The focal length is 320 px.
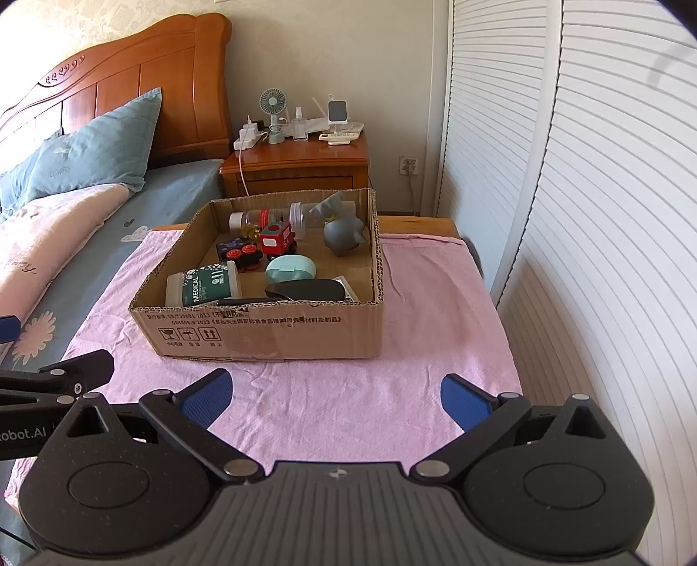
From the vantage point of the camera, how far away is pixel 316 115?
1.136m

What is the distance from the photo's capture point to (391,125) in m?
1.169

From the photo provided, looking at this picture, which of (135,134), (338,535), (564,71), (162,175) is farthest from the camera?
(162,175)

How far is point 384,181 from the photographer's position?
1343 mm

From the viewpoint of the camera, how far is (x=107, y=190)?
2.510 ft

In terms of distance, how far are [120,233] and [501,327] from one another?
878mm

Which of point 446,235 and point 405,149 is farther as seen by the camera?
point 405,149

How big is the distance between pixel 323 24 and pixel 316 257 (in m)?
1.074

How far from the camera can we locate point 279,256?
1.252ft

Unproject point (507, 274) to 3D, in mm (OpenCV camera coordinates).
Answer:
(375, -56, 650)

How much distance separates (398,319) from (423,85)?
1.136 meters

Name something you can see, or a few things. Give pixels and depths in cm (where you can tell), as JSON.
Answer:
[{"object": "open cardboard box", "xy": [270, 335], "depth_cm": 28.7}, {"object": "wooden nightstand", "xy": [301, 166], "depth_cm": 91.3}, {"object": "black-and-red toy", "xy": [240, 253], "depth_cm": 38.8}, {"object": "mint case", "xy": [290, 269], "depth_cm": 36.1}, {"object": "green medical pack", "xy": [205, 285], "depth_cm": 32.2}, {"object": "clear bottle", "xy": [262, 218]}]

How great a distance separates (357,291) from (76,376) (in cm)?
29.2

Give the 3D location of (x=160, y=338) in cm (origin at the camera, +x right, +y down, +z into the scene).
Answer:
(-18.5, 4.1, 29.8)

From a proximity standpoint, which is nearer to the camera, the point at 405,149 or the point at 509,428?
the point at 509,428

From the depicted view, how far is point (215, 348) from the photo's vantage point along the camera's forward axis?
30.4cm

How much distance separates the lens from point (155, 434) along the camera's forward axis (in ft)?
0.249

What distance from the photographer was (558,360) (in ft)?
1.473
